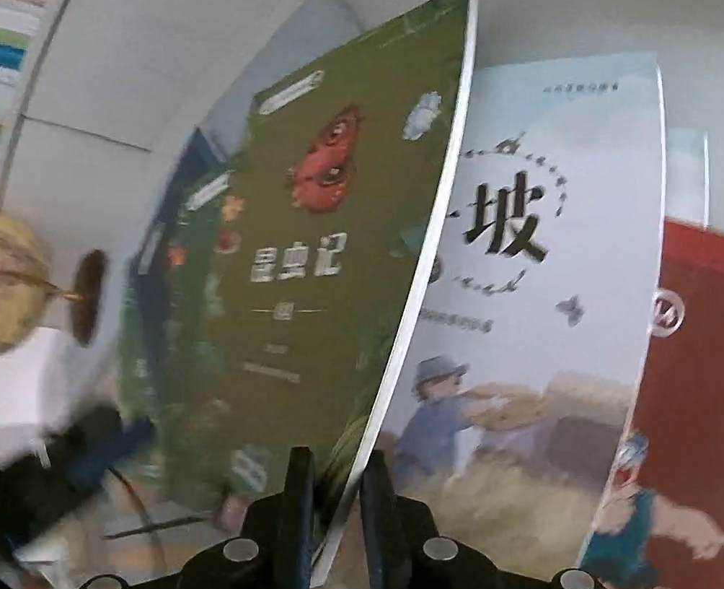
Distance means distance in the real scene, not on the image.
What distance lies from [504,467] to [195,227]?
0.247 m

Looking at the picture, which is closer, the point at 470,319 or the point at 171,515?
the point at 470,319

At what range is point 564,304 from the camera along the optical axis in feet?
0.392

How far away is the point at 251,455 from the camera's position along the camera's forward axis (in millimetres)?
173

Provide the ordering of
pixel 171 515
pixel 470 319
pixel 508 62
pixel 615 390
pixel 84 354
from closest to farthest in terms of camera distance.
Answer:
pixel 615 390
pixel 470 319
pixel 508 62
pixel 171 515
pixel 84 354

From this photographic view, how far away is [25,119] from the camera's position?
36.7 cm

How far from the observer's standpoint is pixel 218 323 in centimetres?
22.6

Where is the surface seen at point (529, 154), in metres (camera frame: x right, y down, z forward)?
(0.056, -0.047, 0.135)

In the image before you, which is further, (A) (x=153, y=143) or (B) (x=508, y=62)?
(A) (x=153, y=143)

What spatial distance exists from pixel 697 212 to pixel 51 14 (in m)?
0.491

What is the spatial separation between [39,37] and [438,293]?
44.9 cm

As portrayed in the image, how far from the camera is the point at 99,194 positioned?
0.509m

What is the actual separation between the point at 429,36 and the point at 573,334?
127 mm

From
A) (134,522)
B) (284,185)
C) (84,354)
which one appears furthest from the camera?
(84,354)

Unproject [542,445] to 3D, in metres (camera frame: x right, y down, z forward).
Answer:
(0.052, 0.041, 0.113)

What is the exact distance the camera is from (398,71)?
0.165 m

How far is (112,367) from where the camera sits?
0.429m

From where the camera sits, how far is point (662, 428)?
0.322ft

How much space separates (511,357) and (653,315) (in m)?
0.045

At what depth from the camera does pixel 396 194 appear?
0.485ft

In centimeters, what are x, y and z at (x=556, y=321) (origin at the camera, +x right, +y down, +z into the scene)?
(5.6, 0.7, 12.0)

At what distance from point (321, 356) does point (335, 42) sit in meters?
0.204

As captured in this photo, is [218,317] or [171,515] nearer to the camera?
[218,317]
